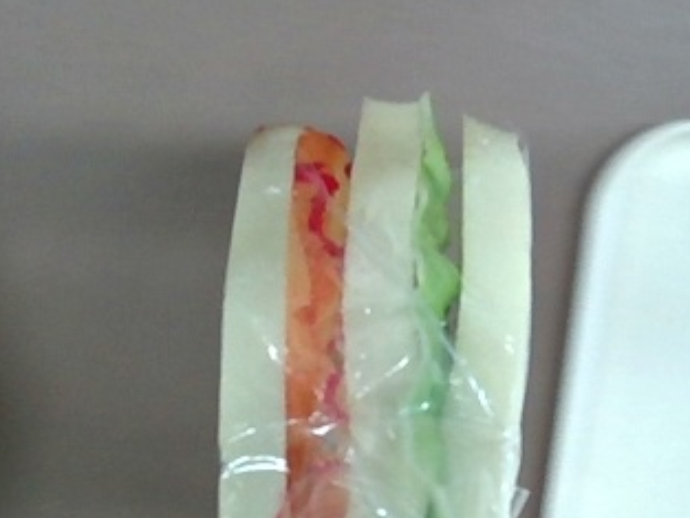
sensor-to-spot at (14,439) distance: 0.350 m
the spot at (457,371) distance to camera: 0.120 m
the spot at (331,422) range from camera: 0.115 m
the spot at (622,131) to the spot at (331,422) straight line: 0.208 m
distance camera to the spot at (624,241): 0.291 m
